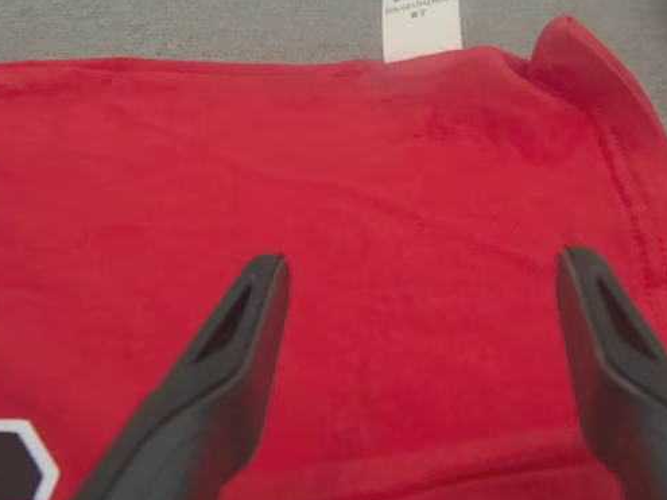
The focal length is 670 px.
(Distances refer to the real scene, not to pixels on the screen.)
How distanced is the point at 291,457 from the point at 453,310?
47mm

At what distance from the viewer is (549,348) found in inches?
5.45

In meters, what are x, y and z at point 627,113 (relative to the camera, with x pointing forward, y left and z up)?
(0.175, -0.081, 0.037)

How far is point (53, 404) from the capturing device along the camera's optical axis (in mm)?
144

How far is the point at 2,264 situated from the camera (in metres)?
0.17

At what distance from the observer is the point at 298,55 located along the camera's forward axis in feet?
0.80

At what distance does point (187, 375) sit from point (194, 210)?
0.10m

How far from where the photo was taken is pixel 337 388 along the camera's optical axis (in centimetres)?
13.9

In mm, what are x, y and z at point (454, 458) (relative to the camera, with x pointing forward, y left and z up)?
(120, -22, -38)

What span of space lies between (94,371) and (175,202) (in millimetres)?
52

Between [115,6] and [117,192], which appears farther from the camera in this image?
[115,6]

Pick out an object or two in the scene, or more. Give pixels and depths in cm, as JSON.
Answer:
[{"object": "jersey", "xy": [89, 159], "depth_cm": 20.1}]

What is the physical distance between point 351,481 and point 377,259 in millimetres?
56

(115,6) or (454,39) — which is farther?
(115,6)

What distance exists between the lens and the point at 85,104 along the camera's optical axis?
0.22m

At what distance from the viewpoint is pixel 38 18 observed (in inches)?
11.32

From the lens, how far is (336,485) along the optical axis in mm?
122

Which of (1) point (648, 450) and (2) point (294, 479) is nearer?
(1) point (648, 450)
